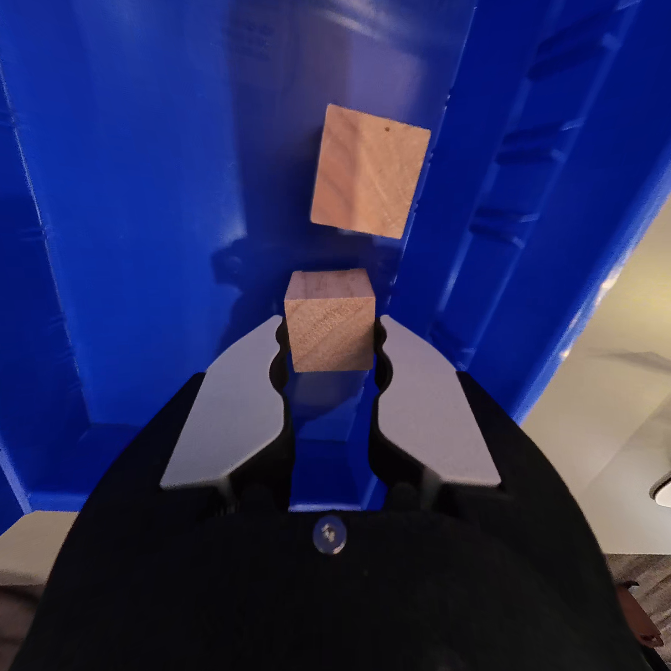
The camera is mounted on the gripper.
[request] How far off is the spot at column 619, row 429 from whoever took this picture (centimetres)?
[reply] 25.7 cm
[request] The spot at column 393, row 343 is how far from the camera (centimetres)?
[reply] 10.8 cm
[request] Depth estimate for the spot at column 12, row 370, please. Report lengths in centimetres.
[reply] 13.8 cm
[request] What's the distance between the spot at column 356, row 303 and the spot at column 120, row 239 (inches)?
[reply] 4.9 in
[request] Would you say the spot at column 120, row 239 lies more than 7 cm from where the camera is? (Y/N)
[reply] Y
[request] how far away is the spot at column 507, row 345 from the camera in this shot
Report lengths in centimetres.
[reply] 9.2 cm
